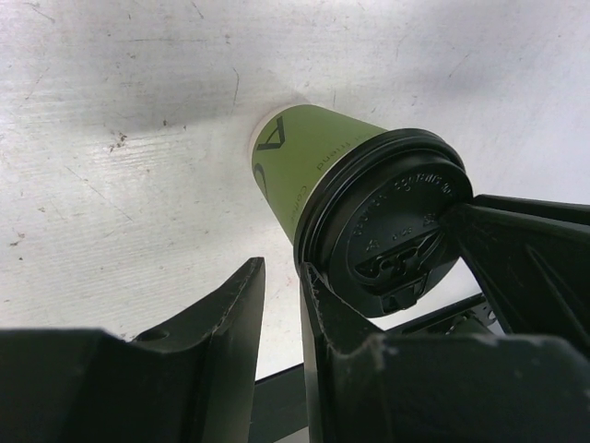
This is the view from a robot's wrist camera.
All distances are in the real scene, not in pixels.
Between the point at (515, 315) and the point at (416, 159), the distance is 7.3cm.
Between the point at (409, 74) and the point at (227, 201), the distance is 15.8cm.
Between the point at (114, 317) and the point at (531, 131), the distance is 40.9cm.
